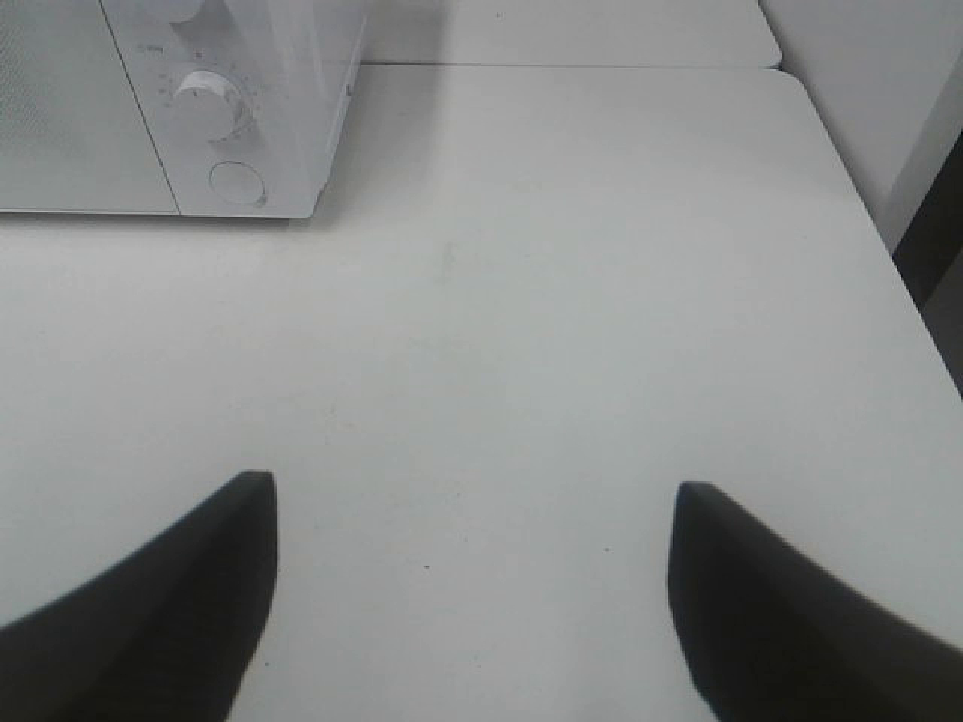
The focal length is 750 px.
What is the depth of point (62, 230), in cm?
54.1
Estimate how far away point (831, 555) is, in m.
0.368
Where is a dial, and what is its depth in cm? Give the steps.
Location: (212, 112)
Edge pixels: (178, 120), (239, 89)
Size in the image = √((239 − 178)² + (120 − 89)²) = 68 px
Physical size ≈ 4.0 cm
Depth = focal length × physical size ÷ size in the image = 750 × 4.0 ÷ 68 = 44.1 cm
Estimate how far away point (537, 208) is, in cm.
54.9
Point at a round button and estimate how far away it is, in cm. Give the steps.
Location: (235, 181)
Edge pixels: (209, 182), (262, 182)
Size in the image = 262 − 209 = 53 px
Physical size ≈ 3.5 cm
Depth = focal length × physical size ÷ size in the image = 750 × 3.5 ÷ 53 = 49.5 cm
